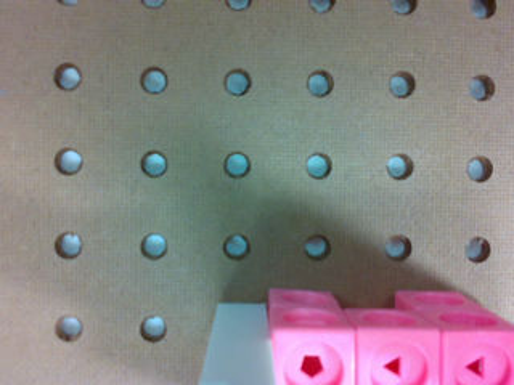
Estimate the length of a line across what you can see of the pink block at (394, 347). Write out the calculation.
True span ≈ 2.0 cm
Edge pixels: (357, 347), (439, 347)
Span in the image = 439 - 357 = 82 px
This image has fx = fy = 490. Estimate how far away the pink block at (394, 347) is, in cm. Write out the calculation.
Distance from the camera = focal length × true span / span in the image = 490 × 2.0 / 82 = 12.0 cm
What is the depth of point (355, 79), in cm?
15.3
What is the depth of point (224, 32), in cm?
15.1
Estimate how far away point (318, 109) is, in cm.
15.3
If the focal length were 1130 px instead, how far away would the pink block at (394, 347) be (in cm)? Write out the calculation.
Distance from the camera = focal length × true span / span in the image = 1130 × 2.0 / 82 = 27.6 cm
